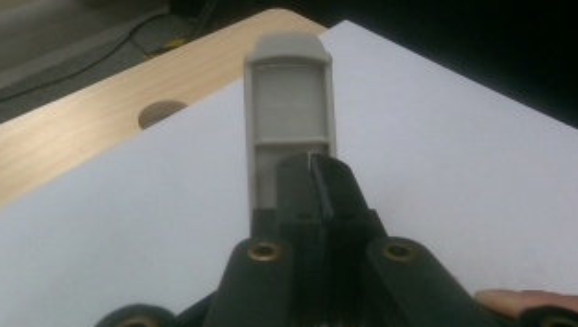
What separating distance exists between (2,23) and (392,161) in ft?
6.037

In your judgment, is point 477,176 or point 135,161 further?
point 477,176

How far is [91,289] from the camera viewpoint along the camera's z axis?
22.1 cm

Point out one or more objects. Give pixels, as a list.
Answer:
- grey flat handle [290,108]

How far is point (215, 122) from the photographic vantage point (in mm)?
329

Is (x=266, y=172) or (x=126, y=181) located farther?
(x=126, y=181)

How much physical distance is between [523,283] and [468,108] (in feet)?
0.591

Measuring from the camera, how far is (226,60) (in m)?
0.430

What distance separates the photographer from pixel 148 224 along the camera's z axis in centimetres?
25.5

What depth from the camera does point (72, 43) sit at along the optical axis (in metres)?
1.526

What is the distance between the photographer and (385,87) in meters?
0.392

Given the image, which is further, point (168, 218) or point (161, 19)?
point (161, 19)

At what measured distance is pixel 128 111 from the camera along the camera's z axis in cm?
35.7

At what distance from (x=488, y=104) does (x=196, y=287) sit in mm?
320

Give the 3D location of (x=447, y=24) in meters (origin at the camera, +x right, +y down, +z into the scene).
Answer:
(0.323, -0.282, 0.830)

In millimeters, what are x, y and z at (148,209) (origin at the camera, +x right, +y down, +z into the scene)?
(-94, 31, 262)

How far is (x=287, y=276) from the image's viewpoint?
66 millimetres

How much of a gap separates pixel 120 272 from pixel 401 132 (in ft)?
0.806
